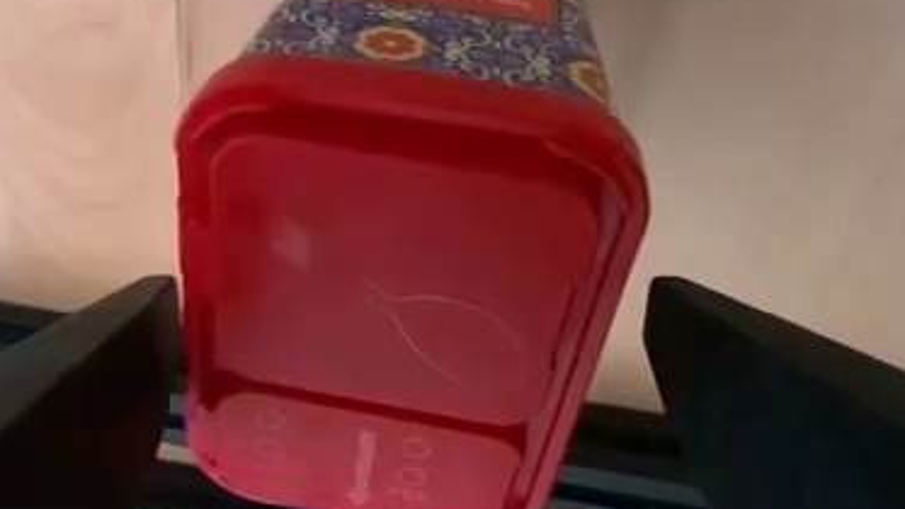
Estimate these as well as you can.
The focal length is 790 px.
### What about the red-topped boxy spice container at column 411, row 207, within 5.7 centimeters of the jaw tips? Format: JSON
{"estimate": true}

